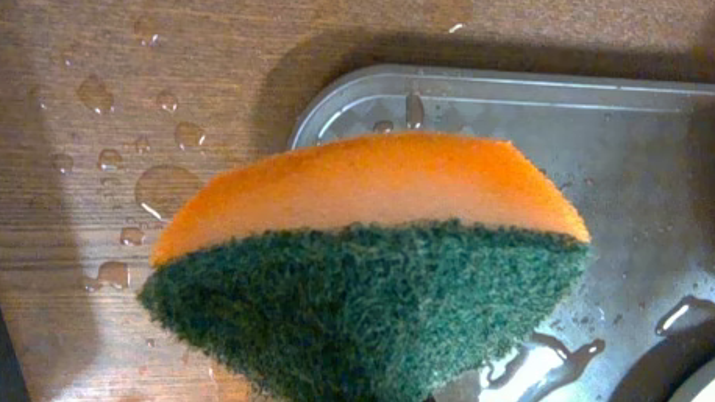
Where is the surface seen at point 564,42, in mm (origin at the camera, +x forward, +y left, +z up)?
(242, -101, 77)

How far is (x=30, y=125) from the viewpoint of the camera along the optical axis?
0.731ft

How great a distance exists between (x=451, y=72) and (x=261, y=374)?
0.187 meters

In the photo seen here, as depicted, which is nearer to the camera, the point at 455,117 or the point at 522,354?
the point at 455,117

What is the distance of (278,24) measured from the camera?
8.79 inches

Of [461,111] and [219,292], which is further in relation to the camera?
[461,111]

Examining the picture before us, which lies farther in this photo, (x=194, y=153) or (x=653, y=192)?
(x=653, y=192)

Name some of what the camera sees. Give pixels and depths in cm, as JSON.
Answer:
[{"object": "sponge", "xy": [373, 265], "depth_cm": 6.2}]

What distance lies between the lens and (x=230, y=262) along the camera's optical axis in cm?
6.3

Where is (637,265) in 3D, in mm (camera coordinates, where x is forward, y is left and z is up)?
(288, -163, -38)

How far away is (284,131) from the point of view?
238 millimetres

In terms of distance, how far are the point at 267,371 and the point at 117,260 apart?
0.203 metres

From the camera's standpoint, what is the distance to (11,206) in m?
0.232

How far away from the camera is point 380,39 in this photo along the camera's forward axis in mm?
231

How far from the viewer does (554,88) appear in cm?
24.1

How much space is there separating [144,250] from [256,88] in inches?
3.75

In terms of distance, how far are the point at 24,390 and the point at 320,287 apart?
0.868ft

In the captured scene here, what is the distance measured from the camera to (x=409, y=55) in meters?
0.235
